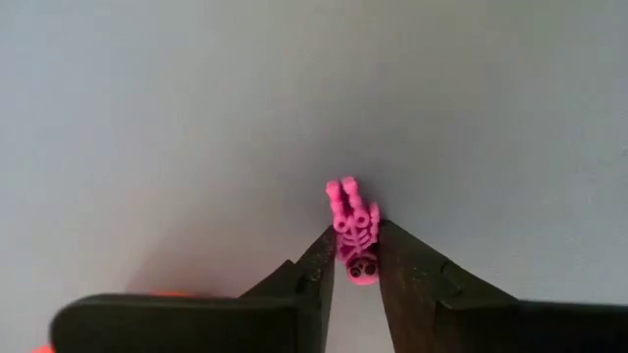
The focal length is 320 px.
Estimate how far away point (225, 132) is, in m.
0.106
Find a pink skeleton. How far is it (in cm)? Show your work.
Location: (356, 220)
Edges: (348, 176), (366, 285)
Size in the image = sqrt((366 - 348)^2 + (285 - 176)^2) = 110 px
True size: about 3.6 cm
Distance from the camera = focal length * true size / size in the image = 320 * 3.6 / 110 = 10.5 cm
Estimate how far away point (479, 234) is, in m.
0.104
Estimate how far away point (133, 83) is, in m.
0.105
